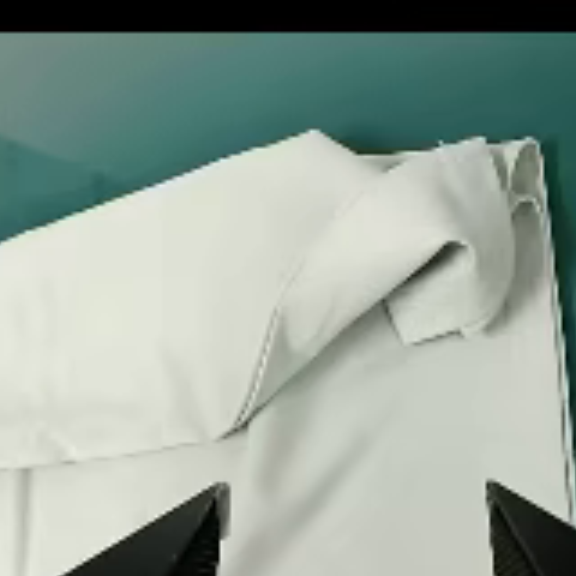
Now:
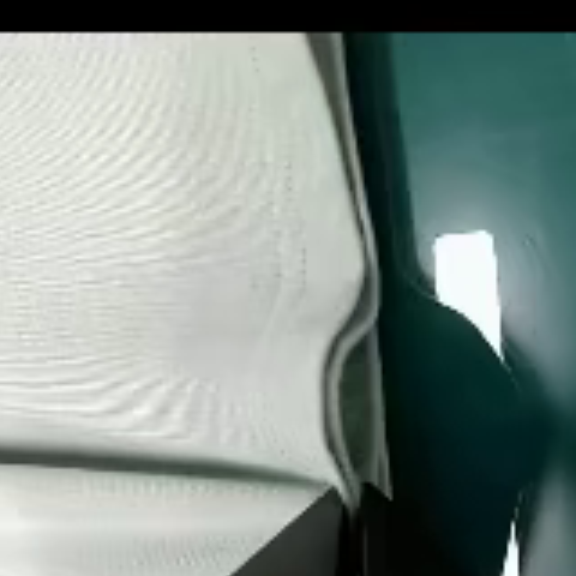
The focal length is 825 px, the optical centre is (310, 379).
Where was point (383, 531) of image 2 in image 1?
on the gripper
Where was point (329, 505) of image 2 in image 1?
on the gripper
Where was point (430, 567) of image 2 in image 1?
on the gripper
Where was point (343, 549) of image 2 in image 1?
on the gripper
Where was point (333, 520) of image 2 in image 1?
on the gripper
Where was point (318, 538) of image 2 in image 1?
on the gripper
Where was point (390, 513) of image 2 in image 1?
on the gripper
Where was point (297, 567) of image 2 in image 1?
on the gripper
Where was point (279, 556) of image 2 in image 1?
on the gripper
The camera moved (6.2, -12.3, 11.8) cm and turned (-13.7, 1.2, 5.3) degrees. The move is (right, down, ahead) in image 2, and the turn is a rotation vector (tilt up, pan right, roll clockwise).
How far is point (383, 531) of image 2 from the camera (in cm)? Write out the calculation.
In image 1: it moves with the camera, so can't triangulate
Estimated depth ~ 13.9 cm
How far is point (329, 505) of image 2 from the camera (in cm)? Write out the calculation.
In image 1: it moves with the camera, so can't triangulate
Estimated depth ~ 15.2 cm
